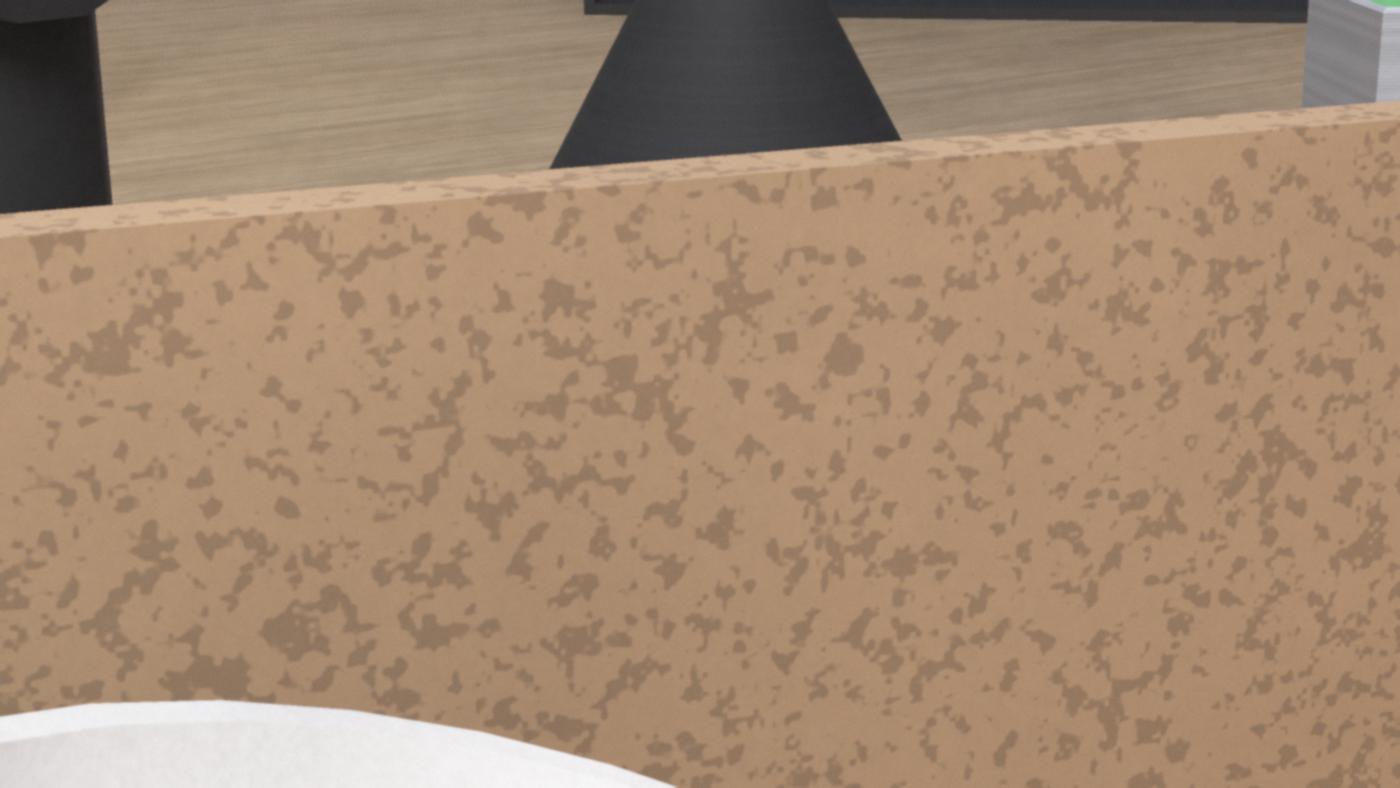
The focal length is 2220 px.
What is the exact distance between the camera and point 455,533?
0.755 feet

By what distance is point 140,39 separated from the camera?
159.0 centimetres

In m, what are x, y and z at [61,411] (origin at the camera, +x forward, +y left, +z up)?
(0.212, 0.061, -0.002)

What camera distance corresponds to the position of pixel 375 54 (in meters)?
1.505

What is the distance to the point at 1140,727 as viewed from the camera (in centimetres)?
26.9

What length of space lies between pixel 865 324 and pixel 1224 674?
6.9cm

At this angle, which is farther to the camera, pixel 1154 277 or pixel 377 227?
pixel 1154 277

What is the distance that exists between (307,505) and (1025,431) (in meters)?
0.082

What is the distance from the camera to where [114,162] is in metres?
1.143

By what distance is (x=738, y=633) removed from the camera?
0.245 m

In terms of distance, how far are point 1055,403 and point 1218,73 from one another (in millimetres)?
1188

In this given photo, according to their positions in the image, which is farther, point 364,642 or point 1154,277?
point 1154,277

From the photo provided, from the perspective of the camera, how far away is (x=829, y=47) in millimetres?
369

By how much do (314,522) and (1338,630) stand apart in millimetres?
130

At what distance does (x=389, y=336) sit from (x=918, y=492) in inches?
2.52

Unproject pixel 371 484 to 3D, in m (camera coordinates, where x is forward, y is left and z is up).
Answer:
(0.225, 0.033, -0.009)

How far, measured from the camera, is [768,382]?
238 mm

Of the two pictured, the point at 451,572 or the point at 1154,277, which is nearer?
the point at 451,572

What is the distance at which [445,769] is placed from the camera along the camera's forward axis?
0.185 meters

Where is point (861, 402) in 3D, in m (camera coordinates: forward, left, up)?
(0.243, -0.018, -0.001)

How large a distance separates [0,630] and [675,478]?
7.0cm
